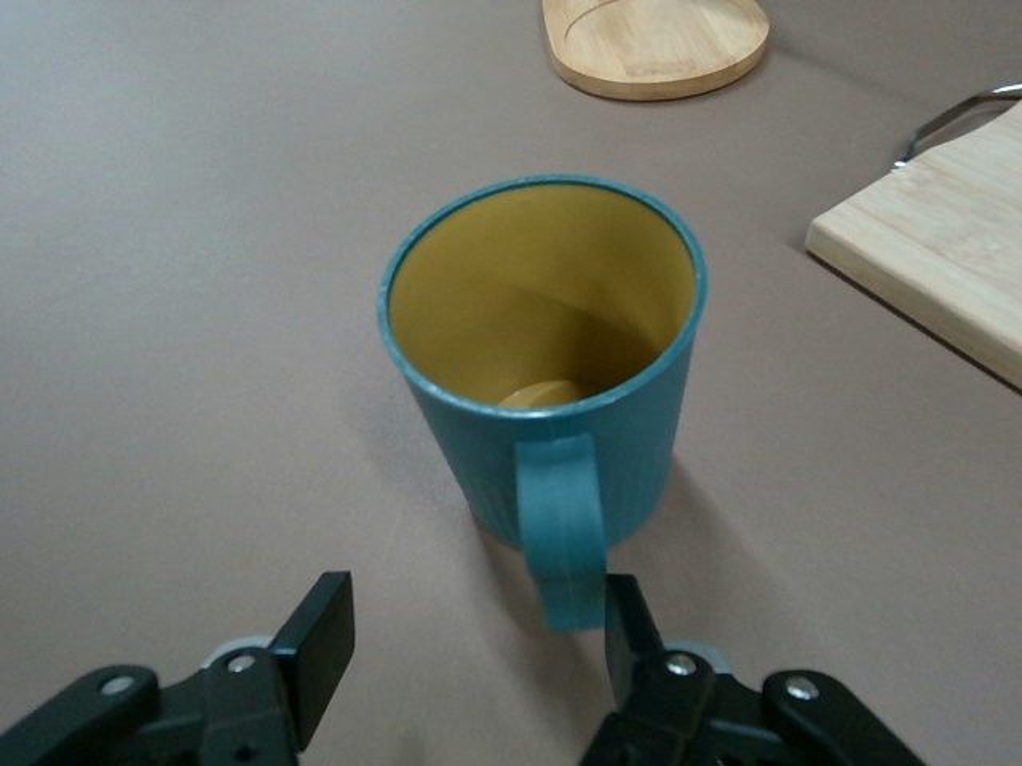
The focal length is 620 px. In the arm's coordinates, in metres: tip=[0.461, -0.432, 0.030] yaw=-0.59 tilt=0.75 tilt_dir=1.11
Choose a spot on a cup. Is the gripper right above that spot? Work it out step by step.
Cup: at (543, 335)
Spot straight below the gripper: (498, 659)
Offset right in the picture ≈ 0.021 m
Offset up in the picture ≈ 0.101 m
Picture right, in the arm's axes = (cos(yaw), sin(yaw)) = (cos(-0.59), sin(-0.59)) = (0.831, -0.556)
Picture up, in the arm's axes = (-sin(yaw), cos(yaw)) = (0.556, 0.831)
Move = offset right × picture right + offset up × picture up = 0.021 × (0.831, -0.556) + 0.101 × (0.556, 0.831) = (0.074, 0.072) m
Goal = tip + move = (0.461, -0.432) + (0.074, 0.072) = (0.535, -0.360) m
Length of the move = √(0.074² + 0.072²) = 0.103 m
Lined up (within 0.02 m)? 0.103 ≥ 0.02, so no
